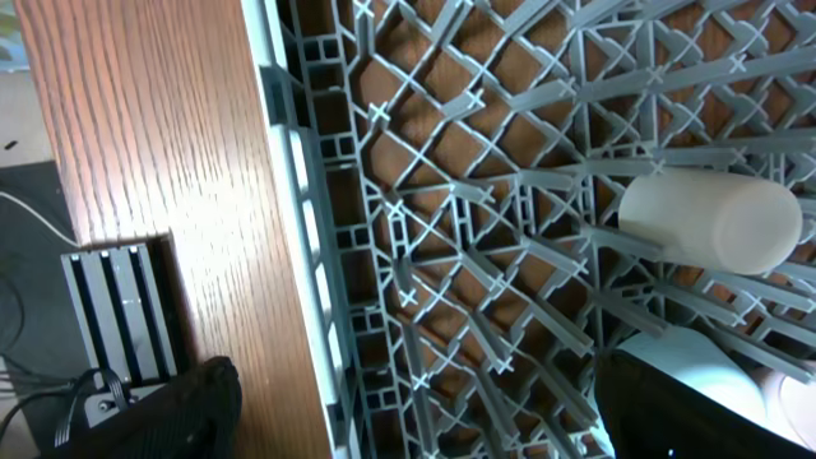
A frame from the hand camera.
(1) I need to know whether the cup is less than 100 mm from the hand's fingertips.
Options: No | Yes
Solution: No
